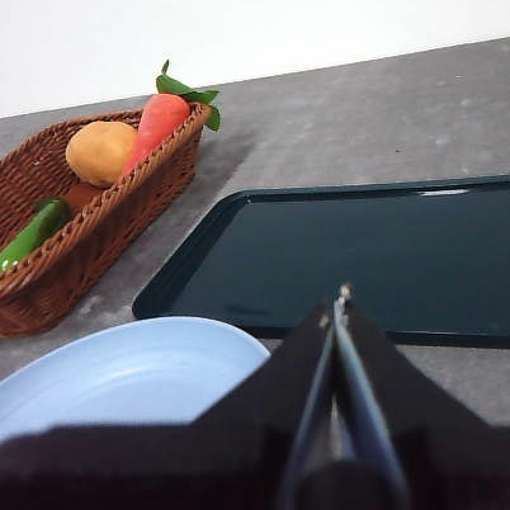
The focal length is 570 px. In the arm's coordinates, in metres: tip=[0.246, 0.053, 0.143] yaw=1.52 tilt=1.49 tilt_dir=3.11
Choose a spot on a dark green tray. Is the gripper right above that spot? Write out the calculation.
Dark green tray: pixel (449, 261)
Spot straight below the gripper: below the picture
Offset right in the picture ≈ 0.050 m
Offset up in the picture ≈ 0.193 m
Picture right, in the arm's axes = (cos(yaw), sin(yaw)) = (cos(1.52), sin(1.52)) = (0.051, 0.999)
Picture up, in the arm's axes = (-sin(yaw), cos(yaw)) = (-0.999, 0.051)
Move = offset right × picture right + offset up × picture up = 0.050 × (0.051, 0.999) + 0.193 × (-0.999, 0.051) = (-0.190, 0.060) m
New position = tip + move = (0.246, 0.053) + (-0.190, 0.060) = (0.056, 0.113) m
Length of the move = √((-0.190)² + 0.060²) = 0.199 m
Lined up (within 0.02 m)? 0.199 ≥ 0.02, so no
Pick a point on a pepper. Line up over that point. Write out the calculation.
Pepper: pixel (52, 211)
Spot straight below the gripper: below the picture
Offset right in the picture ≈ -0.249 m
Offset up in the picture ≈ 0.306 m
Picture right, in the arm's axes = (cos(yaw), sin(yaw)) = (cos(1.52), sin(1.52)) = (0.051, 0.999)
Picture up, in the arm's axes = (-sin(yaw), cos(yaw)) = (-0.999, 0.051)
Move = offset right × picture right + offset up × picture up = -0.249 × (0.051, 0.999) + 0.306 × (-0.999, 0.051) = (-0.318, -0.233) m
New position = tip + move = (0.246, 0.053) + (-0.318, -0.233) = (-0.072, -0.180) m
Length of the move = √((-0.318)² + (-0.233)²) = 0.394 m
Lined up already (within 0.02 m)? 0.394 ≥ 0.02, so no
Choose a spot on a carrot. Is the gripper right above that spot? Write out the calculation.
Carrot: pixel (165, 113)
Spot straight below the gripper: below the picture
Offset right in the picture ≈ -0.163 m
Offset up in the picture ≈ 0.387 m
Picture right, in the arm's axes = (cos(yaw), sin(yaw)) = (cos(1.52), sin(1.52)) = (0.051, 0.999)
Picture up, in the arm's axes = (-sin(yaw), cos(yaw)) = (-0.999, 0.051)
Move = offset right × picture right + offset up × picture up = -0.163 × (0.051, 0.999) + 0.387 × (-0.999, 0.051) = (-0.395, -0.143) m
New position = tip + move = (0.246, 0.053) + (-0.395, -0.143) = (-0.149, -0.090) m
Length of the move = √((-0.395)² + (-0.143)²) = 0.420 m
Lined up (within 0.02 m)? 0.420 ≥ 0.02, so no
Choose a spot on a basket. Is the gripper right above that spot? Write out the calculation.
Basket: pixel (18, 301)
Spot straight below the gripper: below the picture
Offset right in the picture ≈ -0.216 m
Offset up in the picture ≈ 0.183 m
Picture right, in the arm's axes = (cos(yaw), sin(yaw)) = (cos(1.52), sin(1.52)) = (0.051, 0.999)
Picture up, in the arm's axes = (-sin(yaw), cos(yaw)) = (-0.999, 0.051)
Move = offset right × picture right + offset up × picture up = -0.216 × (0.051, 0.999) + 0.183 × (-0.999, 0.051) = (-0.194, -0.206) m
New position = tip + move = (0.246, 0.053) + (-0.194, -0.206) = (0.052, -0.153) m
Length of the move = √((-0.194)² + (-0.206)²) = 0.283 m
Lined up (within 0.02 m)? 0.283 ≥ 0.02, so no
